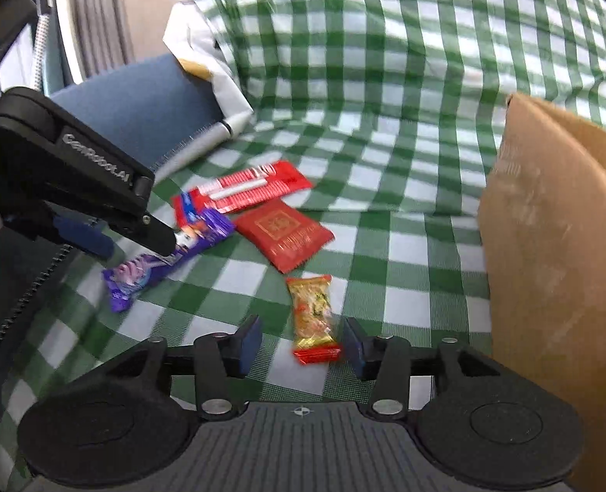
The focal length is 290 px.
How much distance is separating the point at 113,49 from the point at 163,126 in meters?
0.633

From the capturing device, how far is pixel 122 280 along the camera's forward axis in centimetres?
18.9

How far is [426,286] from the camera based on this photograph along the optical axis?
0.653 ft

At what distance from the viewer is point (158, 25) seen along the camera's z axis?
1.879 feet

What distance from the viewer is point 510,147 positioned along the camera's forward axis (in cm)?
17.0

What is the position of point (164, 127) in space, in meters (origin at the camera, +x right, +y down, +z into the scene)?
(-0.171, -0.147, 0.308)

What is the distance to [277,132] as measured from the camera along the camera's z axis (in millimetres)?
384

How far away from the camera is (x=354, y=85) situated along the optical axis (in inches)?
15.81

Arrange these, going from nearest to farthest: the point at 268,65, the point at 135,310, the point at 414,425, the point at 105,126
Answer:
the point at 414,425
the point at 135,310
the point at 105,126
the point at 268,65

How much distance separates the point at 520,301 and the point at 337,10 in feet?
1.406

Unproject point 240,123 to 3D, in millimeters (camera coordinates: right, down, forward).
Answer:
(-79, -156, 338)

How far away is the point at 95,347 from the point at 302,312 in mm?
157

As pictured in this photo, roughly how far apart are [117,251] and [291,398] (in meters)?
0.186

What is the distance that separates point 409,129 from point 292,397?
0.398 metres

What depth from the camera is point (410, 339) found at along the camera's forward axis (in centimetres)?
16.8

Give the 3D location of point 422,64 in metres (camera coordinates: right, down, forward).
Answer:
(0.174, -0.268, 0.339)

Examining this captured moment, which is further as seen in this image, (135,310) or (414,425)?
(135,310)

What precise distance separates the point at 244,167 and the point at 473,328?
0.285 meters

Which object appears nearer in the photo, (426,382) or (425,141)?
(426,382)

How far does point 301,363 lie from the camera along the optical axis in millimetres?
160

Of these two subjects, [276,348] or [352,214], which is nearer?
[276,348]

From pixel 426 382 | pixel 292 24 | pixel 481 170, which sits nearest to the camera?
pixel 426 382

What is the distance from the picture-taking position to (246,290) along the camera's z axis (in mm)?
204
